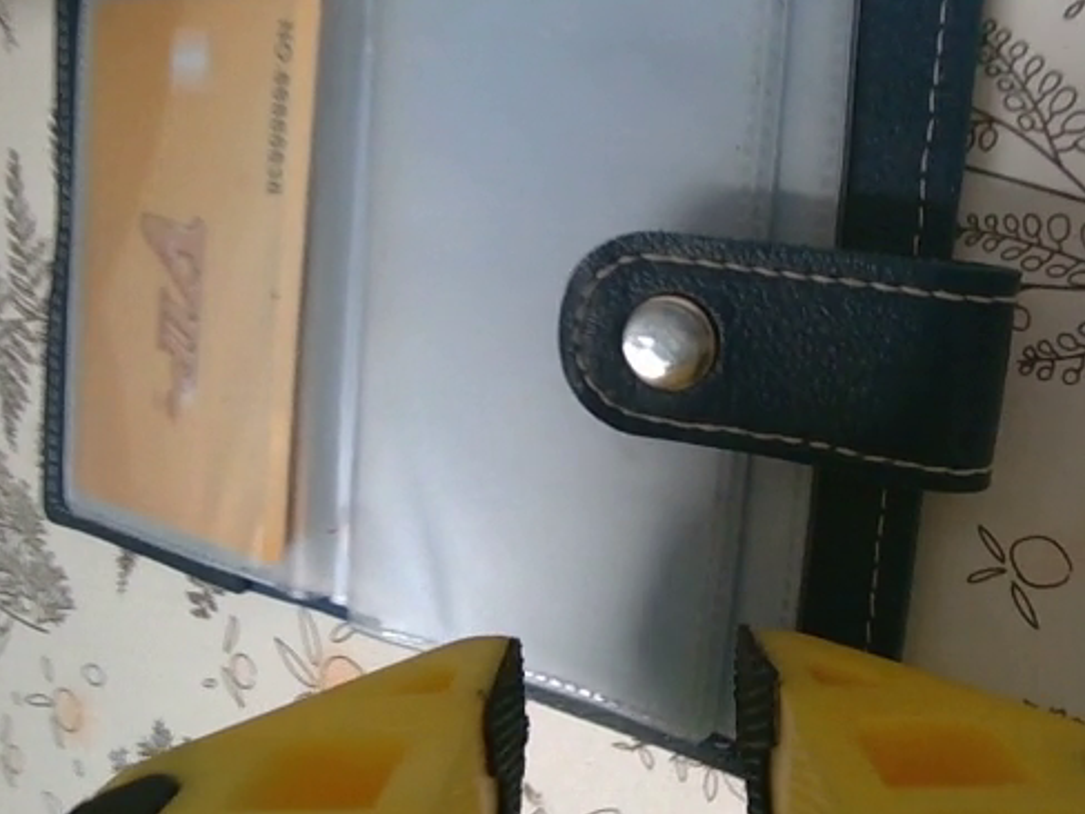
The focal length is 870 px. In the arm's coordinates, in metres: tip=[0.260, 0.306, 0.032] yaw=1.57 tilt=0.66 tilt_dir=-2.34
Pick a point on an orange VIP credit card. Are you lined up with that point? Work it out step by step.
Orange VIP credit card: pixel (201, 76)
Spot straight below the gripper: (697, 625)
Error right in the image ≈ -0.080 m
Error up in the image ≈ 0.079 m
Image right, in the arm's axes = (cos(yaw), sin(yaw)) = (cos(1.57), sin(1.57)) = (0.001, 1.000)
Image up, in the arm's axes = (-sin(yaw), cos(yaw)) = (-1.000, 0.001)
Move = error right × image right + error up × image up = -0.080 × (0.001, 1.000) + 0.079 × (-1.000, 0.001) = (-0.079, -0.080) m
Goal = tip + move = (0.260, 0.306) + (-0.079, -0.080) = (0.181, 0.226) m
Length of the move = √((-0.079)² + (-0.080)²) = 0.112 m
Lined up (within 0.02 m)? 0.112 ≥ 0.02, so no
